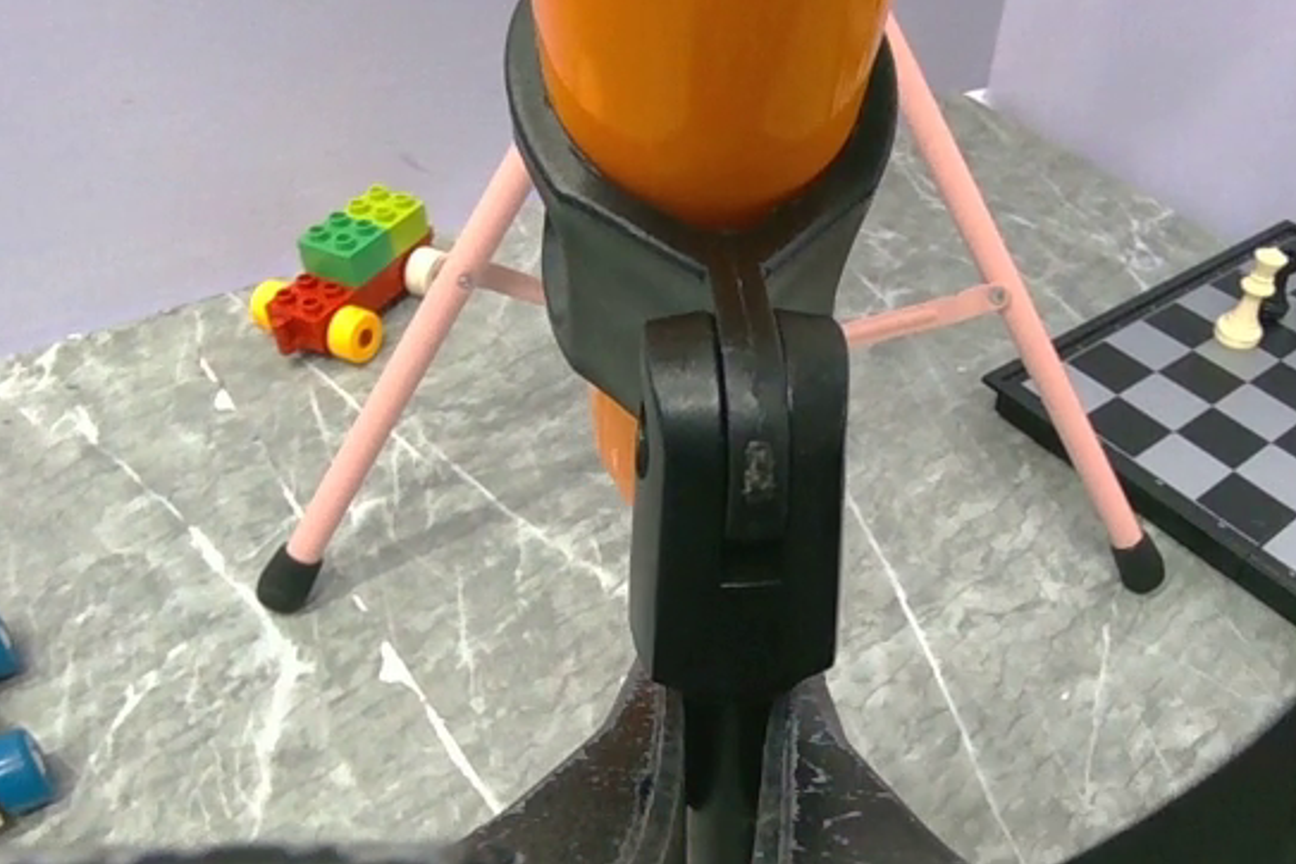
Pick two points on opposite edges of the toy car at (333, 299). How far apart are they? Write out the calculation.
True size ≈ 10.6 cm
Edge pixels: (289, 353), (416, 202)
Size in pixels = sqrt((416 - 289)^2 + (353 - 202)^2) = 197 px
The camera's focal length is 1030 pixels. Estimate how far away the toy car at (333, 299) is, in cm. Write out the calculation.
Depth = focal length * true size / size in pixels = 1030 * 10.6 / 197 = 55.4 cm
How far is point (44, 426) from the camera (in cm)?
47.9
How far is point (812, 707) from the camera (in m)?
0.116
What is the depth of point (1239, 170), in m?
0.712
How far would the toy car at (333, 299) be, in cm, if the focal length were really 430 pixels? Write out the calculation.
Depth = focal length * true size / size in pixels = 430 * 10.6 / 197 = 23.1 cm
